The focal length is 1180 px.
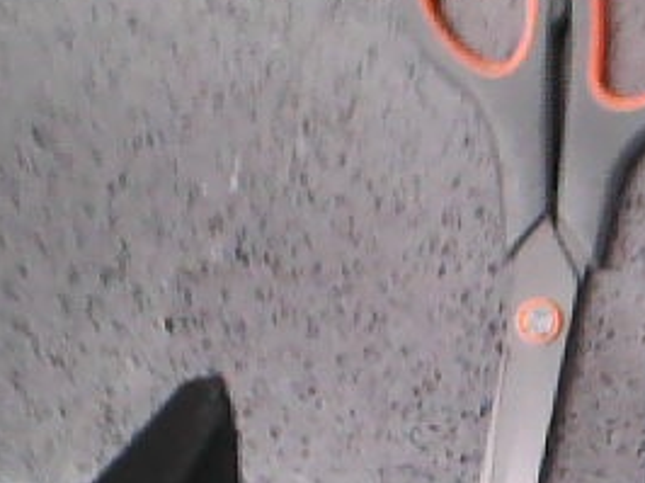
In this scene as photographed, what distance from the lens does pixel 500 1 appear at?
0.298 m

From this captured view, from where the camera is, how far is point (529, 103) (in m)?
0.279

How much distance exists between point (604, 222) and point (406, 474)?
0.240 feet

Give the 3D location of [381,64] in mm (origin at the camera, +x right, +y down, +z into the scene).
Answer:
(15, -46, 303)

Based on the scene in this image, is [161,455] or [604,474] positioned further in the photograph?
[604,474]

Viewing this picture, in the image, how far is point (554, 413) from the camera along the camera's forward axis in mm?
270

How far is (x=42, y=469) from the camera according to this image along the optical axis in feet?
0.980

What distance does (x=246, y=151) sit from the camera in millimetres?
307

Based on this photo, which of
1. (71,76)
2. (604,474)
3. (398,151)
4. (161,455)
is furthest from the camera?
(71,76)

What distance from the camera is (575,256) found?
0.890ft

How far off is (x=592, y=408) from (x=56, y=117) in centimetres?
15.9

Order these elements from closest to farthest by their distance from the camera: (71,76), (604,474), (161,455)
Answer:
1. (161,455)
2. (604,474)
3. (71,76)

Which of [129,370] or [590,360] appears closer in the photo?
[590,360]

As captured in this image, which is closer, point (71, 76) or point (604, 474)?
point (604, 474)

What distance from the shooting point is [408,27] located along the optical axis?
0.303 meters

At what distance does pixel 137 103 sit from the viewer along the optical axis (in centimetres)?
31.9

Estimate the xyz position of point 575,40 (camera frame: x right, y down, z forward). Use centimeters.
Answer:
(6.1, -4.9, 28.1)

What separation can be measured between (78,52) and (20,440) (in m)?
0.102

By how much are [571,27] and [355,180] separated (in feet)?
0.218

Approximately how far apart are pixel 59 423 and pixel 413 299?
90mm

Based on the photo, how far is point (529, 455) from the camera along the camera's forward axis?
26.2 centimetres

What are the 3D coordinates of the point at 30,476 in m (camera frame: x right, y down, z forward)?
(-0.068, 0.055, 0.299)
